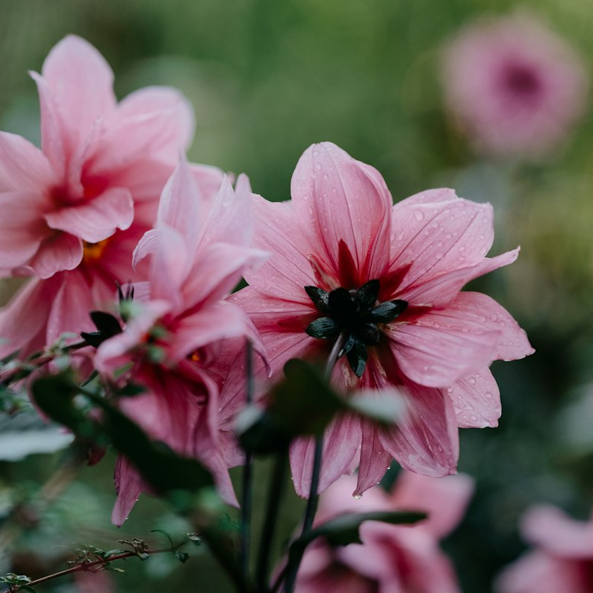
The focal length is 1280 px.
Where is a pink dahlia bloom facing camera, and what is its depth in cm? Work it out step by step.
Position in the image: (183, 324)
Opposite edges: (120, 522), (190, 167)
Apparent size = √((190 - 120)² + (522 - 167)²) = 362 px
Real size ≈ 9.3 cm
Depth = focal length · real size / apparent size = 1280 · 9.3 / 362 = 32.9 cm
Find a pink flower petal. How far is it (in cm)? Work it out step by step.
Position in the image: (344, 210)
Opposite edges: (313, 144), (375, 279)
Apparent size = √((375 - 313)² + (279 - 144)²) = 149 px
Real size ≈ 4.4 cm
Depth = focal length · real size / apparent size = 1280 · 4.4 / 149 = 37.8 cm
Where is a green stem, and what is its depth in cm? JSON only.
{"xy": [245, 539], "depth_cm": 31.9}
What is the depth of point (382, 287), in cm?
38.5
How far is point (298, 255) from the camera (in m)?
0.38
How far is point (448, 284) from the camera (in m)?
0.37
